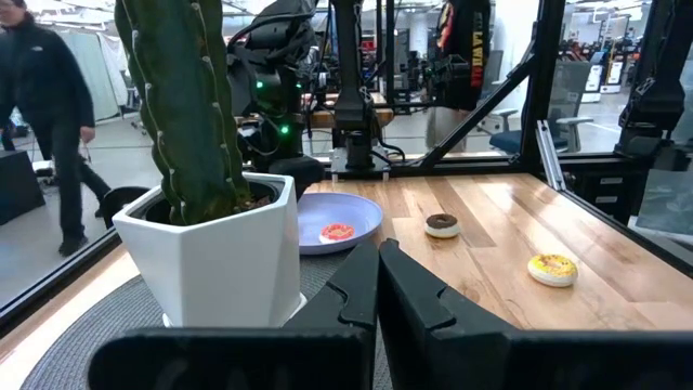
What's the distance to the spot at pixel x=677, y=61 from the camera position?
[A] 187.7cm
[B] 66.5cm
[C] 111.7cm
[B]
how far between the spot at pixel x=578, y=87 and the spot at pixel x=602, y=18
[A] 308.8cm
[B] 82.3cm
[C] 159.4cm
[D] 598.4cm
[C]
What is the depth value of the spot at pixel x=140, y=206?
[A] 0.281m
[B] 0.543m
[A]
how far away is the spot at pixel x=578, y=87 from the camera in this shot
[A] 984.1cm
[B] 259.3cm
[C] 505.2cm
[B]
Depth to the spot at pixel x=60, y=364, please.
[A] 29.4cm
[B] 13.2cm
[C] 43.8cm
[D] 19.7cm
[A]
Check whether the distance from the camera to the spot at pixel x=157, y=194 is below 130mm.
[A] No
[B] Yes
[A]
